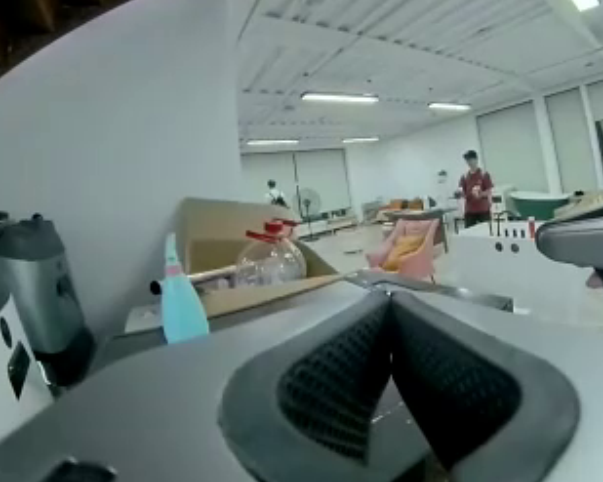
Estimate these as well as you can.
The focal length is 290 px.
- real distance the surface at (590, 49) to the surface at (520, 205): 2.91 meters
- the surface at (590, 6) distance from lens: 1.03 meters
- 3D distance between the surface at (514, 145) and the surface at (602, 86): 1.79 meters
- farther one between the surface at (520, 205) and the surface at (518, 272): the surface at (520, 205)
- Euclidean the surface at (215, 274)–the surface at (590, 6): 2.98 meters
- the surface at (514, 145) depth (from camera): 3.78 meters
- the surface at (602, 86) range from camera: 2.56 meters
